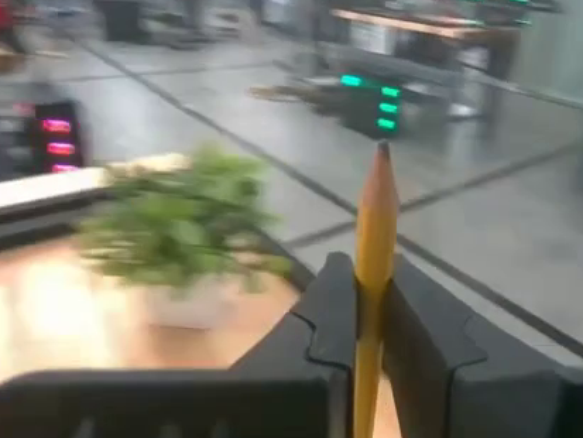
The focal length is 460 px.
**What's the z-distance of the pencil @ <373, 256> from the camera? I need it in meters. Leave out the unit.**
0.09

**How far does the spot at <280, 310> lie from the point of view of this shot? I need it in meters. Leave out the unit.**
0.44

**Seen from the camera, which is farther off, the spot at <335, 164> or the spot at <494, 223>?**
spot at <335, 164>

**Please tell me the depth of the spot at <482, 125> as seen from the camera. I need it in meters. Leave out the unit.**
3.54

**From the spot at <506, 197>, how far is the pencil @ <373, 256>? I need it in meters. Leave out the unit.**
2.79

